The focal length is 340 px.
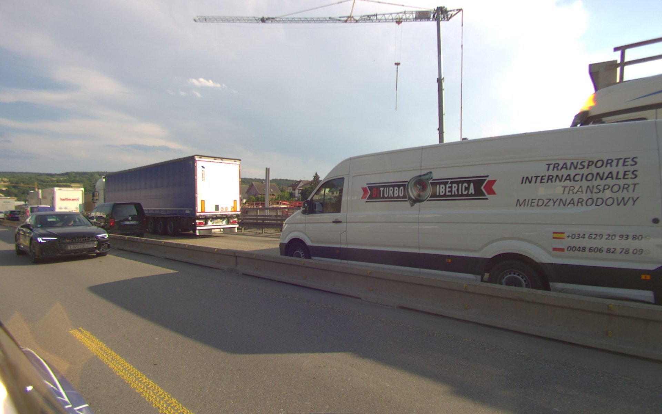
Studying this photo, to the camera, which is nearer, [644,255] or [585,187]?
[644,255]

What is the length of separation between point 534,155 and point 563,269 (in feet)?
5.05

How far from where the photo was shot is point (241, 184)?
1795cm

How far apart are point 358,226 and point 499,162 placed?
271cm

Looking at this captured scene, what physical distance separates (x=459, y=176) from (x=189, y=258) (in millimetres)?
7320

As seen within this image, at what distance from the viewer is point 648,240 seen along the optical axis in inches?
156

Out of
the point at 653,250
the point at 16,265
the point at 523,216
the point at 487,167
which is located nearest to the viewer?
the point at 653,250

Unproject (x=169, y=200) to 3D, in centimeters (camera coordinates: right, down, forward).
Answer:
(-833, -26, 1826)

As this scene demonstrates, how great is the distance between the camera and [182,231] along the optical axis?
58.9 feet

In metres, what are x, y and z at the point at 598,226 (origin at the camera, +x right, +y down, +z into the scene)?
(3.38, 0.25, 4.25)

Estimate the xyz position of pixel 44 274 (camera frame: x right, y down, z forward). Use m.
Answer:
(-6.64, 1.58, 8.13)

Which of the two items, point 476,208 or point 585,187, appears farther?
point 476,208

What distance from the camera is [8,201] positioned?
71.1 meters

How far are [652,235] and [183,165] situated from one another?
1719 centimetres

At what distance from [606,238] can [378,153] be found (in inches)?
144

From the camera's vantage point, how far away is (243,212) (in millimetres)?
18127

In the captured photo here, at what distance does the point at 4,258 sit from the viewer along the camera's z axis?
11130mm

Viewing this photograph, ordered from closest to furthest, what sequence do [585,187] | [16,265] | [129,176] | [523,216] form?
[585,187] → [523,216] → [16,265] → [129,176]

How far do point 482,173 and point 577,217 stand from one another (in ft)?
4.37

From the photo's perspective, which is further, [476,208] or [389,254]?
[389,254]

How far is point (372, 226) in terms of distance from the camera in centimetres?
645

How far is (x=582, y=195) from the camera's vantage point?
443cm

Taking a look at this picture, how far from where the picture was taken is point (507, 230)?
4.92 metres
